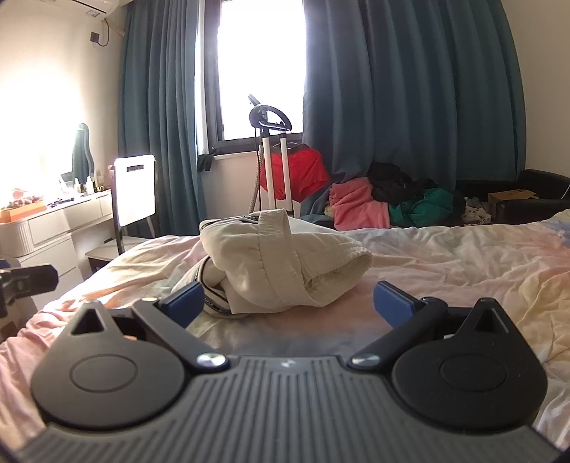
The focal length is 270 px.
- hey which is further back, the spot at (472,141) or the spot at (271,294)
Answer in a sentence.
- Between the spot at (472,141) and the spot at (271,294), the object deeper in the scene is the spot at (472,141).
- 89 cm: is the spot at (291,88) farther than that from the camera?
- Yes.
- How do the spot at (353,34) and the spot at (201,197) compare, which is closer to the camera? Answer in a sentence.
- Between the spot at (201,197) and the spot at (353,34), the nearer to the camera turns out to be the spot at (353,34).
